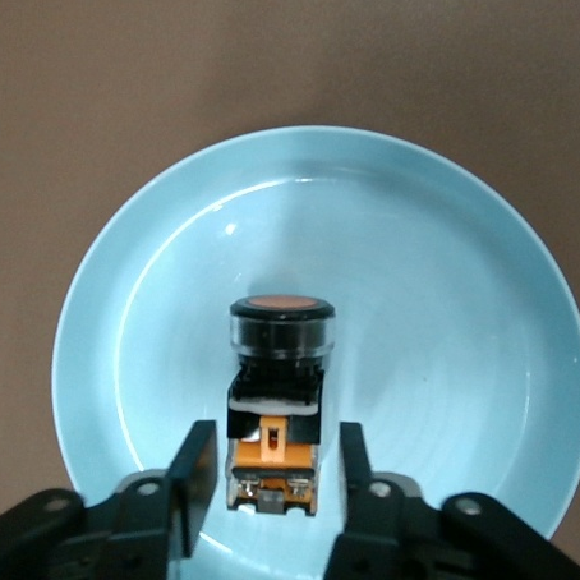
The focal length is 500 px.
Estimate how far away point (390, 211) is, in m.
0.173
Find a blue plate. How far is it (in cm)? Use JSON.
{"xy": [460, 366], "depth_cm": 17.9}
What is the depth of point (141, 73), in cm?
18.4
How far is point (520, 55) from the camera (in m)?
0.173
